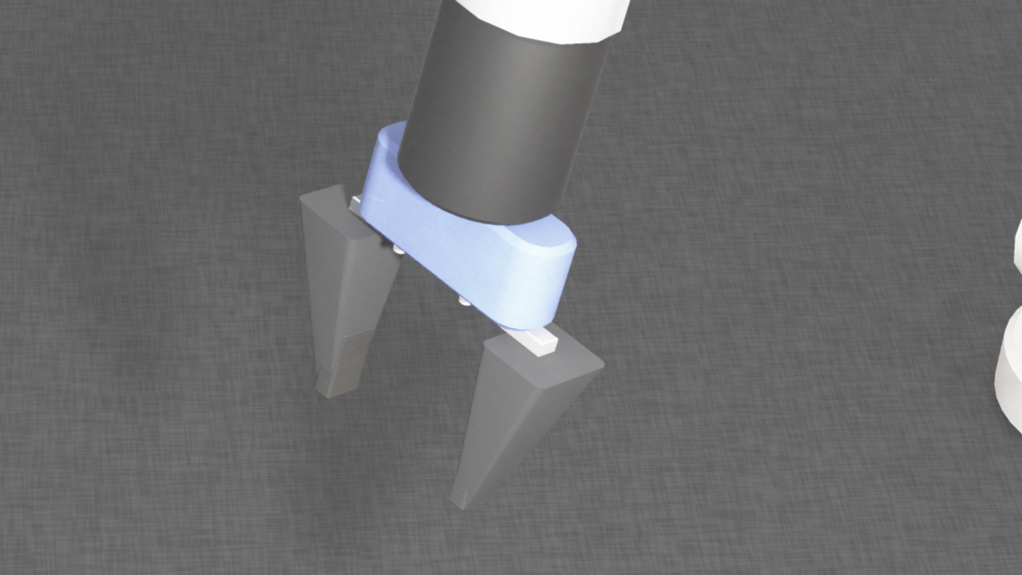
What's the z-distance of pixel (x=956, y=158) from the camera? Tell me briefly.
Around 1.87 m.
Give the depth of pixel (x=475, y=278) relative to the camera. Tell me briefly.
Somewhere near 1.19 m.
Given 0.91 m, is pixel (x=206, y=401) nearer the camera than that? (yes/no)
no
